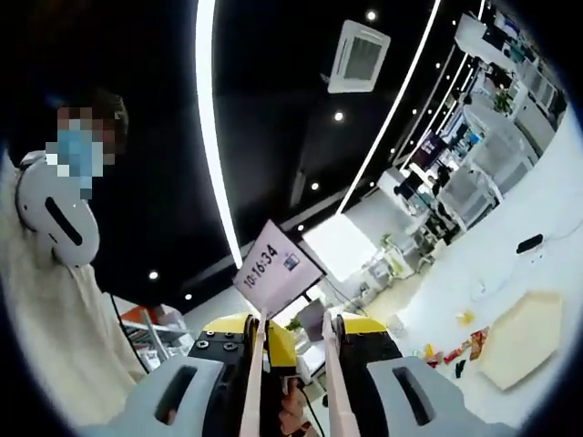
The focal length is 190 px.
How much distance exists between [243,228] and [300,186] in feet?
4.592

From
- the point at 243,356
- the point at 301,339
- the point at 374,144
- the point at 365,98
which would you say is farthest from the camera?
the point at 374,144

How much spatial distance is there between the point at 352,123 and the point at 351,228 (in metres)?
3.534

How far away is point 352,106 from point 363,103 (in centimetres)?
28.3

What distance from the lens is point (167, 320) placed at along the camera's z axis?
2423 mm

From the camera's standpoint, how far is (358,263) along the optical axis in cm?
532.8

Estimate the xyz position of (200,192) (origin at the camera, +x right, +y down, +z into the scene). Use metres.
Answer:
(-1.292, -0.456, 2.402)

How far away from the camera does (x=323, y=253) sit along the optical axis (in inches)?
216.46

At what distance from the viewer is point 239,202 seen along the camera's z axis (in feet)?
9.927

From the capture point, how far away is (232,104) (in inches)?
65.23

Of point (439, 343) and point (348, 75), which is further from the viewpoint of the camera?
point (348, 75)

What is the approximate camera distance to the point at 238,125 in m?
1.927

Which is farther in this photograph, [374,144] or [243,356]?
[374,144]

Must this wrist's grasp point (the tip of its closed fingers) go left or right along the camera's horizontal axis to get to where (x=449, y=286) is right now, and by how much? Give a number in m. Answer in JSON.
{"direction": "right", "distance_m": 0.632}

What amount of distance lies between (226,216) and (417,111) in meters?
5.665

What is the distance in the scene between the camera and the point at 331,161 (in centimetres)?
377.5

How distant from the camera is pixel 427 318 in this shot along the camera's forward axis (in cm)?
54.3

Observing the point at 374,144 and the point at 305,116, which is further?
the point at 374,144

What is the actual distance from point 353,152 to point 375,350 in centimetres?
449.6

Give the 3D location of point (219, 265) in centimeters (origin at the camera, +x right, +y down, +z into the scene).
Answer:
(-167.9, 88.0, 398.1)

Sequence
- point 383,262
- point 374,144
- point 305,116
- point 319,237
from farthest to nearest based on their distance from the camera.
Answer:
point 319,237
point 383,262
point 374,144
point 305,116

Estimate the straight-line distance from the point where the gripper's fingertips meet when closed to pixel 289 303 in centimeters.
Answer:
90.8

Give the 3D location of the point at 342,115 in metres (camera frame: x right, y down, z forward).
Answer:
(0.704, -1.656, 2.486)

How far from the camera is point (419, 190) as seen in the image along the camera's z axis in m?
3.472

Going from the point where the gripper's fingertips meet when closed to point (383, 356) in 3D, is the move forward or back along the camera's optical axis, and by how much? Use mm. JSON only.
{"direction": "back", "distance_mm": 72}

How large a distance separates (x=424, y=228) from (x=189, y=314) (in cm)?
587.2

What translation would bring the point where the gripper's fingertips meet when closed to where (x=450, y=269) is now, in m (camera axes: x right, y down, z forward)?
(0.743, 0.155, 0.566)
